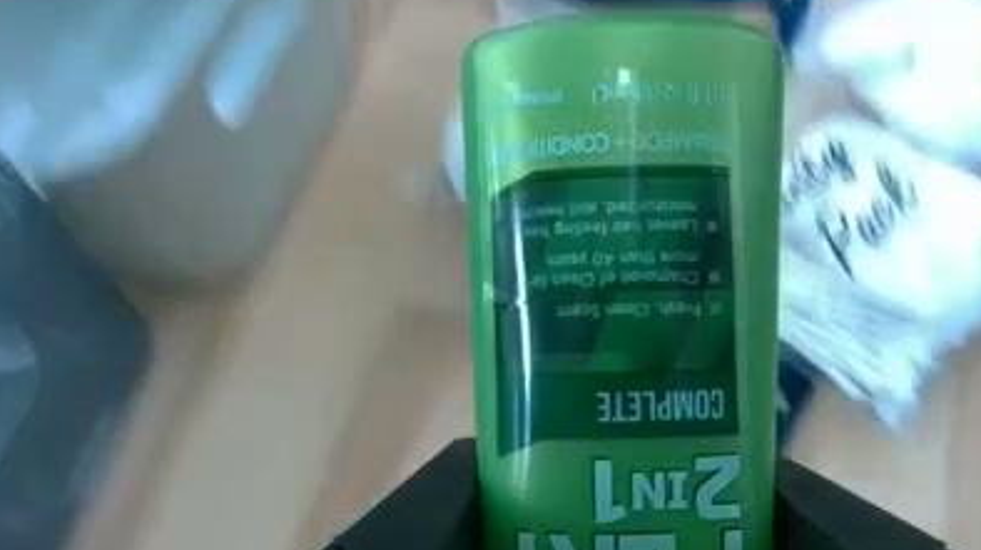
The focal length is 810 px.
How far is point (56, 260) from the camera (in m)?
0.214
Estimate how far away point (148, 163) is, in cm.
21.6
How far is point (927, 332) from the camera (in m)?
0.227
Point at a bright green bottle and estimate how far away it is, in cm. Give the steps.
Location: (606, 332)
Endpoints: (476, 395), (770, 395)
Span in the image = 770 − 476 = 294 px
Real span ≈ 3.1 cm
Depth = focal length × real span ÷ span in the image = 810 × 3.1 ÷ 294 = 8.5 cm
